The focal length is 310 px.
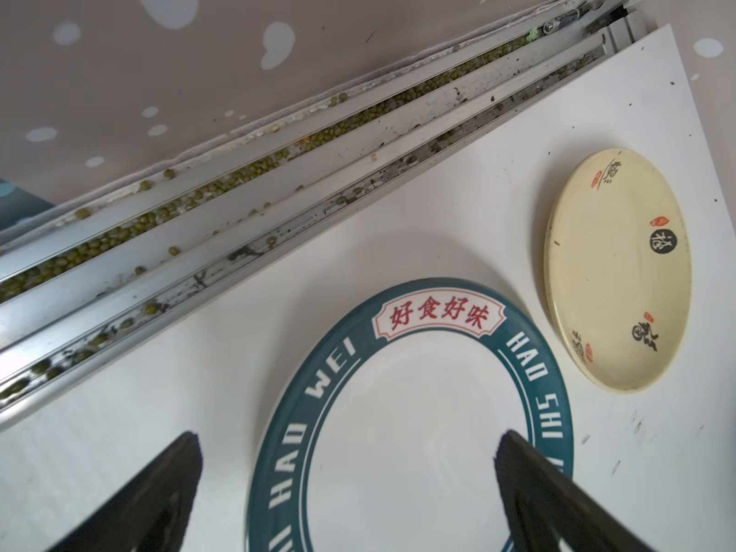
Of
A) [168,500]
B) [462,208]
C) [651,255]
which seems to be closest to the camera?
[168,500]

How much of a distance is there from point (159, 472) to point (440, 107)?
251 mm

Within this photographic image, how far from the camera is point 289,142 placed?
0.187 metres

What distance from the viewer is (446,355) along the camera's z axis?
0.168 metres

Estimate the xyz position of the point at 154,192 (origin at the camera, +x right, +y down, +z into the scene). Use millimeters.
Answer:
(-114, -42, 156)

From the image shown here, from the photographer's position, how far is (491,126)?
0.202m

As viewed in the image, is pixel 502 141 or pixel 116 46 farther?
pixel 502 141

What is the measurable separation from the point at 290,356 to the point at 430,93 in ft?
0.667

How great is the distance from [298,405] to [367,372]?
0.120 feet

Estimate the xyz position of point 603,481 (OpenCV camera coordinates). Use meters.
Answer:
(0.161, 0.133, 0.228)

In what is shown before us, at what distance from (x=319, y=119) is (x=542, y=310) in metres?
0.183

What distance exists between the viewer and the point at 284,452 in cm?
12.4

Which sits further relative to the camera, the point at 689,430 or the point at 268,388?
the point at 689,430

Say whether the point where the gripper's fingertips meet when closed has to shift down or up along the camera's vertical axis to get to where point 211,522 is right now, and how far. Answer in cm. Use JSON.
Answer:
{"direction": "down", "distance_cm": 4.5}

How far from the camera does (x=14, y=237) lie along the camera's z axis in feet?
0.433

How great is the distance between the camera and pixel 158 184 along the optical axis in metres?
0.157

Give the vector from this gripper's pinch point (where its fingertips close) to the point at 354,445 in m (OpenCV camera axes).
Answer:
(0.001, 0.024, 0.051)

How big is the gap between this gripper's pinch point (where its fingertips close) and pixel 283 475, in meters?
0.048

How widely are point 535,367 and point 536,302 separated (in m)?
0.041

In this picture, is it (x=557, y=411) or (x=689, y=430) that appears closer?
(x=557, y=411)

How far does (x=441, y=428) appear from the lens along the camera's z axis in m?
0.168

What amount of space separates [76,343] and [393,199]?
15.5 cm

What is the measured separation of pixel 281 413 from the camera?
0.119 metres

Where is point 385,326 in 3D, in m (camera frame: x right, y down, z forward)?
(0.008, 0.022, 0.148)

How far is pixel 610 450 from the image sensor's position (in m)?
0.233

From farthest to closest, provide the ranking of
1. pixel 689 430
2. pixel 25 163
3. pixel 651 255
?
pixel 689 430, pixel 651 255, pixel 25 163

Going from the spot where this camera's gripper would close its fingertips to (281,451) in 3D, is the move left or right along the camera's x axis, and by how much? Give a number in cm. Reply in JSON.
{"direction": "left", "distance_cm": 2.7}
